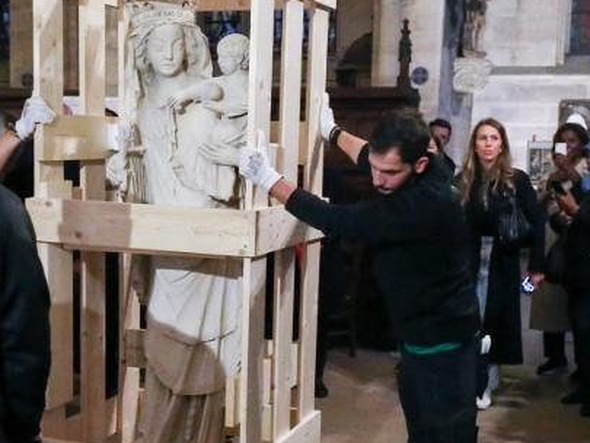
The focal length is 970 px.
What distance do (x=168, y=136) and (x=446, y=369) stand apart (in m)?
1.37

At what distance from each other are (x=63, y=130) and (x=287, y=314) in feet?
3.72

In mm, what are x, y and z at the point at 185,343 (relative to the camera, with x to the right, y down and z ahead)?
(-425, 473, 3730)

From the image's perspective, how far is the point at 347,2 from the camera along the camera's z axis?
16.3 metres

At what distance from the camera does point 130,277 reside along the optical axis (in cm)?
401

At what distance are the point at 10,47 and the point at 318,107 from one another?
13448 millimetres

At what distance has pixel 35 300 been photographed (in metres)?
2.33

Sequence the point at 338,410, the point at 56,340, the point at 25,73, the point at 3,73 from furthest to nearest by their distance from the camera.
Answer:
1. the point at 3,73
2. the point at 25,73
3. the point at 338,410
4. the point at 56,340

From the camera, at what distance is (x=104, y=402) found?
411 centimetres

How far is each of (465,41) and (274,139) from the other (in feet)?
40.1

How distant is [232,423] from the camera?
4.02 metres

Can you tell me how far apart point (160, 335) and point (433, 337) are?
1095 millimetres

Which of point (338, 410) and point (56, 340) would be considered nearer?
point (56, 340)

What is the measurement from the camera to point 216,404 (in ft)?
12.6

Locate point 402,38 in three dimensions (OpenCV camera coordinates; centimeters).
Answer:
(134, -227, 1239)

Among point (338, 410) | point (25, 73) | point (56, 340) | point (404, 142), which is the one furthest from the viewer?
point (25, 73)

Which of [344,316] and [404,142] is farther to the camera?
[344,316]

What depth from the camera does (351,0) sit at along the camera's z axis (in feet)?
53.5

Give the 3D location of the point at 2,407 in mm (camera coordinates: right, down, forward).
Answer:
(-722, 458, 2347)

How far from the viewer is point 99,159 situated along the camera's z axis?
3859 mm

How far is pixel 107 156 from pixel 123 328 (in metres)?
0.74

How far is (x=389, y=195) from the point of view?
328cm

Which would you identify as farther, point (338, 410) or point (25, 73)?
point (25, 73)
